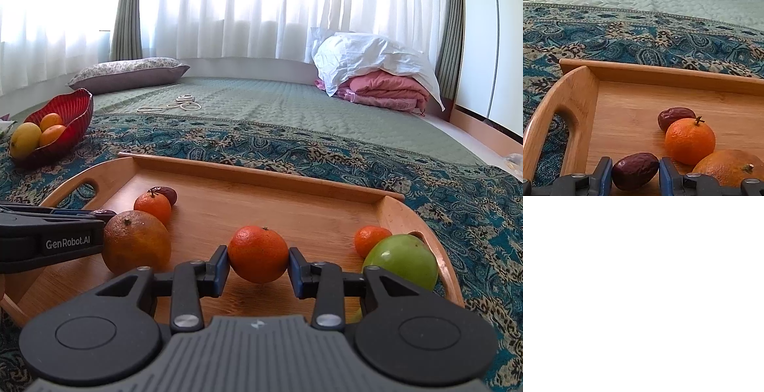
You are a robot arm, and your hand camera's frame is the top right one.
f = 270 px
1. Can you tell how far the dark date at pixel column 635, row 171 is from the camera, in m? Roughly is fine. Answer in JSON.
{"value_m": 0.14}
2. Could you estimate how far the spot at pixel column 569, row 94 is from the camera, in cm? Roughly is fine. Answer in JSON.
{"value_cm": 21}
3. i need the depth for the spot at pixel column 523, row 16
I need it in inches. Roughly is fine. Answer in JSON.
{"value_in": 17}
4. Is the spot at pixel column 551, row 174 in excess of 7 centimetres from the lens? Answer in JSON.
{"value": true}
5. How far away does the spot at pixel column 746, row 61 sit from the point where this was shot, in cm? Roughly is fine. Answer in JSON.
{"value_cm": 38}
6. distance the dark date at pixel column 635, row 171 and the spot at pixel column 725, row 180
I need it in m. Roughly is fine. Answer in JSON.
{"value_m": 0.05}
